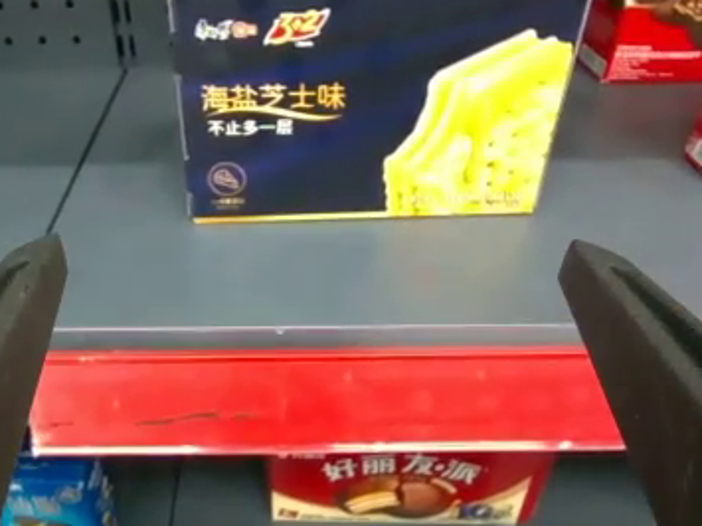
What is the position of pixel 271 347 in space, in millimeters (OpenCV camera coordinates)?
(-30, 30, 233)

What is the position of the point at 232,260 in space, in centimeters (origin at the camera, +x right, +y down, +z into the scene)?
(-5.0, -0.1, 26.6)

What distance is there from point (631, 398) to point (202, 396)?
0.16 meters

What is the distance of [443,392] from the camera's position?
0.24 metres

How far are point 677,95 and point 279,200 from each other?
274 millimetres

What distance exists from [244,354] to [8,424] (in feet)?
0.45

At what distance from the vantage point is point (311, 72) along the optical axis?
0.25 m

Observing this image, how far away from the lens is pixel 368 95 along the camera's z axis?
0.856ft

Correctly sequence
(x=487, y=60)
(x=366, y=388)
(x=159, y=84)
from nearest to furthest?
(x=366, y=388), (x=487, y=60), (x=159, y=84)

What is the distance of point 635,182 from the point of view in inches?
13.05

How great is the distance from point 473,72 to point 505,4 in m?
0.03

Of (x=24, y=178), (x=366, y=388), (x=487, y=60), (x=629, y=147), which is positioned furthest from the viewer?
(x=629, y=147)

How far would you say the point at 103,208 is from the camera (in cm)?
29.1

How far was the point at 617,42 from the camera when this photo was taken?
420 mm

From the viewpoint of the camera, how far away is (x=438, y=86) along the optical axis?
26.5cm

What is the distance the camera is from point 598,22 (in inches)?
17.20

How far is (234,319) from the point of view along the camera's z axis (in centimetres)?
23.6

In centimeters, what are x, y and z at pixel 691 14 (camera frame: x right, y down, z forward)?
(19.9, -14.7, 41.4)

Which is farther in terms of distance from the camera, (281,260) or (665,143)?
(665,143)

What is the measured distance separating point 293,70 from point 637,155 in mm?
199

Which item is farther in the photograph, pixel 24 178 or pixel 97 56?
pixel 97 56

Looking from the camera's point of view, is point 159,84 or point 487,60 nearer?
point 487,60

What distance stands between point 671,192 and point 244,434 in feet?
0.76
